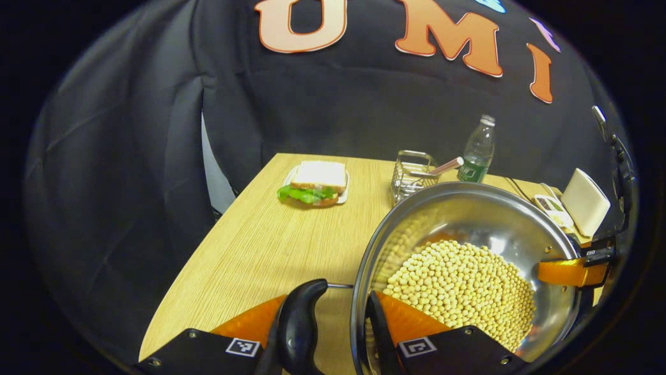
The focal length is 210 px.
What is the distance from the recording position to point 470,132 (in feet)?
1.736

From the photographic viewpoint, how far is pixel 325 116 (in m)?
0.586

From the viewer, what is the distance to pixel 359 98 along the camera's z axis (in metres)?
0.534

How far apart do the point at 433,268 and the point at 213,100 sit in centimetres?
71.8

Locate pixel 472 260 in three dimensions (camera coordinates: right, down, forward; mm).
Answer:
(159, 91, 178)

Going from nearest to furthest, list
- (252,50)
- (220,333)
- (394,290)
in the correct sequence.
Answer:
(220,333) → (394,290) → (252,50)

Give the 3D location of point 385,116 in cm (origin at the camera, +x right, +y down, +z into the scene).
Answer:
(15.4, -23.6, 55.6)

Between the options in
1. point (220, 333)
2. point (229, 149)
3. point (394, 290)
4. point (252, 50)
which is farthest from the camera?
point (229, 149)

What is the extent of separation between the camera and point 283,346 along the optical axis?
6.8 centimetres

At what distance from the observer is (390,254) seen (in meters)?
0.173

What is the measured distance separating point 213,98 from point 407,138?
0.630 m

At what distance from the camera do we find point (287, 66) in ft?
1.630

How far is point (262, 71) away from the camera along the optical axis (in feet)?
1.663

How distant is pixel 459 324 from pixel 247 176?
0.786 m

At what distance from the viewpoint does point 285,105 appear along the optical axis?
0.578m

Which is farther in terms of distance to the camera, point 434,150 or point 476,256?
point 434,150

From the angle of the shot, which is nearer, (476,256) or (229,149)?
(476,256)

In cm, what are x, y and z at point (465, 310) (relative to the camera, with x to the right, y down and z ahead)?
(12.8, 12.8, 12.9)

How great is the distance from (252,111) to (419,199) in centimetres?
61.3

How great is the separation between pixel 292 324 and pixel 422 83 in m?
0.620

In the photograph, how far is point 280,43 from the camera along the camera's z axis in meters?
0.431

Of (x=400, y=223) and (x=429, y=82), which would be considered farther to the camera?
(x=429, y=82)

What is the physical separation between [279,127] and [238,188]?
1.124 feet
